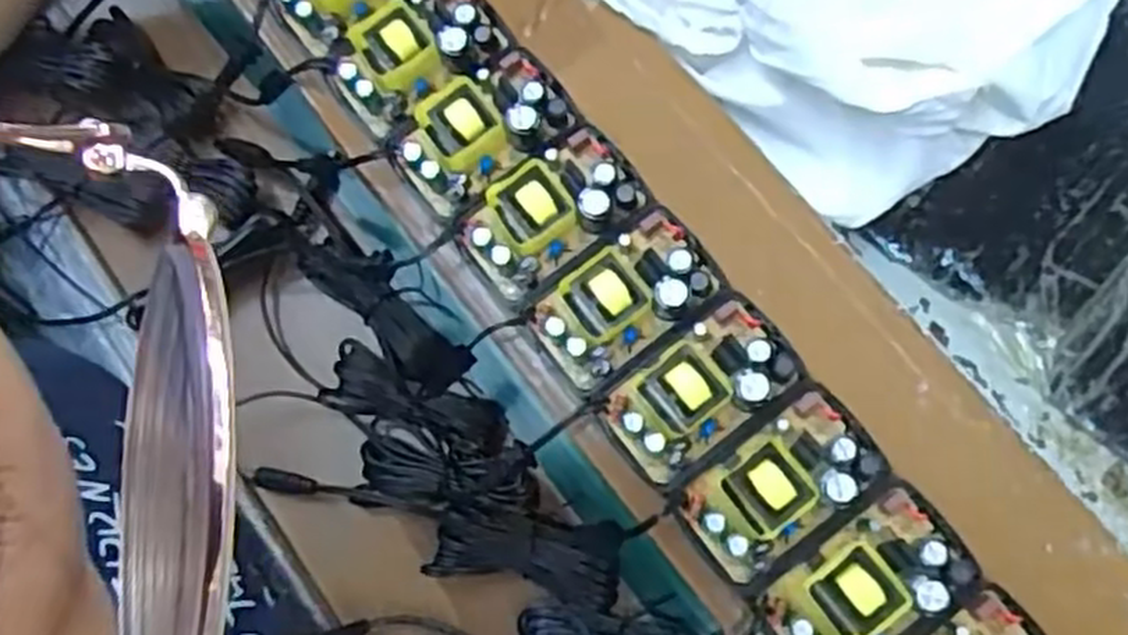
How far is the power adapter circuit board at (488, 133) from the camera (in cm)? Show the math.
Endpoints: (406, 175), (552, 77)
True size ≈ 6.6 cm
Size in the image = √((552 - 406)² + (175 - 77)²) = 176 px
Focal length ≈ 940 px
Depth = focal length · true size / size in the image = 940 · 6.6 / 176 = 35.2 cm
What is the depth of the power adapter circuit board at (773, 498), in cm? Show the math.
Endpoints: (703, 548), (862, 428)
True size ≈ 6.7 cm
Size in the image = √((862 - 703)² + (548 - 428)²) = 199 px
Depth = focal length · true size / size in the image = 940 · 6.7 / 199 = 31.6 cm
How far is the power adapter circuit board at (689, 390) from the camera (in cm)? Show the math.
Endpoints: (622, 446), (773, 326)
True size ≈ 6.6 cm
Size in the image = √((773 - 622)² + (446 - 326)²) = 193 px
Depth = focal length · true size / size in the image = 940 · 6.6 / 193 = 32.1 cm
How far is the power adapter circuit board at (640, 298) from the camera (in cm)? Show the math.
Endpoints: (547, 352), (694, 237)
True size ≈ 6.7 cm
Size in the image = √((694 - 547)² + (352 - 237)²) = 187 px
Depth = focal length · true size / size in the image = 940 · 6.7 / 187 = 33.7 cm
